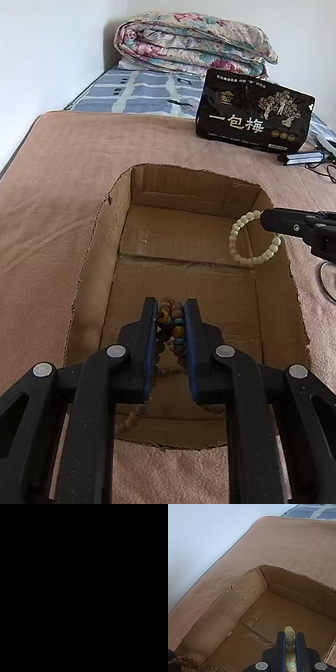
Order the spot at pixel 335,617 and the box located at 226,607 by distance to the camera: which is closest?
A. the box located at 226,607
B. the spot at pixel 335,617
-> B. the spot at pixel 335,617
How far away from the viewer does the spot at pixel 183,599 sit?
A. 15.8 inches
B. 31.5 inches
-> A. 15.8 inches
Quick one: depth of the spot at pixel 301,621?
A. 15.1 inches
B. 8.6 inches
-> B. 8.6 inches
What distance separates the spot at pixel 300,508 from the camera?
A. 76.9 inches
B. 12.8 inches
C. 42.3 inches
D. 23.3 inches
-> D. 23.3 inches
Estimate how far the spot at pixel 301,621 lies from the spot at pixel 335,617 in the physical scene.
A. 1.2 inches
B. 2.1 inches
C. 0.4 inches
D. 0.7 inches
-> B. 2.1 inches
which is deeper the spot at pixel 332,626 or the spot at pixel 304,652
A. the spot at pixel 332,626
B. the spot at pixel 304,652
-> A. the spot at pixel 332,626
